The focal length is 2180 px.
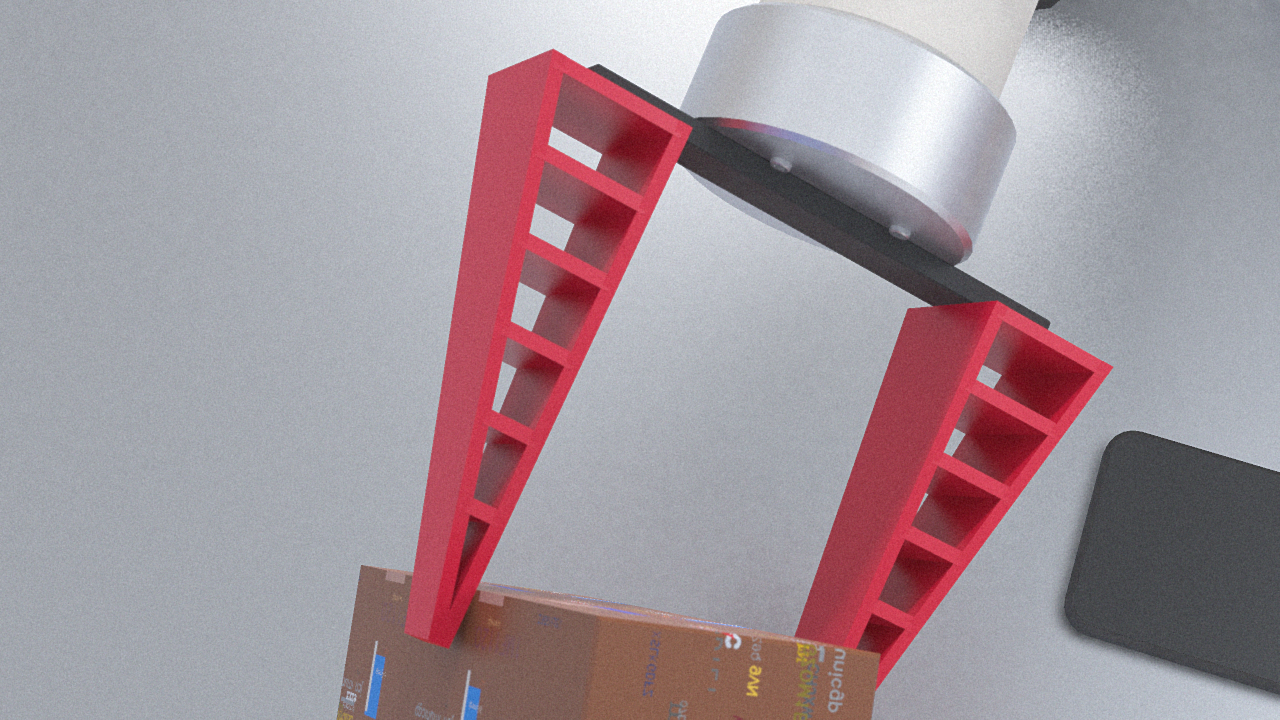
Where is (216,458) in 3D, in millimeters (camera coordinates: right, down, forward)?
(-143, 33, 736)

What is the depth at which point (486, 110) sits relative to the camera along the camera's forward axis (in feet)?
1.616

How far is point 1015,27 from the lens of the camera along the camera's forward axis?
50.3 centimetres

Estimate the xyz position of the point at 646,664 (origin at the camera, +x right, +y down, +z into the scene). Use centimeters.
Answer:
(0.1, 5.7, 40.5)

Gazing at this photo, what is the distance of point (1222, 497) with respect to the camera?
2.356 feet

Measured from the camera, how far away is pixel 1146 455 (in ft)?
2.372

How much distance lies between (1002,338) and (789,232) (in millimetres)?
60

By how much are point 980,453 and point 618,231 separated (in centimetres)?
11.6

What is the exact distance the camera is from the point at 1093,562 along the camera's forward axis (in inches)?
28.02

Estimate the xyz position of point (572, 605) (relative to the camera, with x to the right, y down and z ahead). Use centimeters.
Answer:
(-1.4, 5.0, 44.8)

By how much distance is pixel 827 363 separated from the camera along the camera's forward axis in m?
0.744

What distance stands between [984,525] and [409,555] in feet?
0.885

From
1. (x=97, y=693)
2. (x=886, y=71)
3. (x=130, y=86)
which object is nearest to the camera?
(x=886, y=71)

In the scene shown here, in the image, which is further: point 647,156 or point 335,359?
point 335,359

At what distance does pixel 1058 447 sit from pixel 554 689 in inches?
14.05

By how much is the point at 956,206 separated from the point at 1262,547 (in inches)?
11.08

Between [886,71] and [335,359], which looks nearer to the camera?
[886,71]

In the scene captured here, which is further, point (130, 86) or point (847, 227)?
point (130, 86)

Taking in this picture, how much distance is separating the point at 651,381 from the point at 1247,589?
0.207 meters

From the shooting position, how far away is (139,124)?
0.776 m

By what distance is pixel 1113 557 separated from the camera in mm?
712

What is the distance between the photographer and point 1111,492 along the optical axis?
2.359 feet

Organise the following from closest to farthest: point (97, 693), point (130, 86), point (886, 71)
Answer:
point (886, 71)
point (97, 693)
point (130, 86)
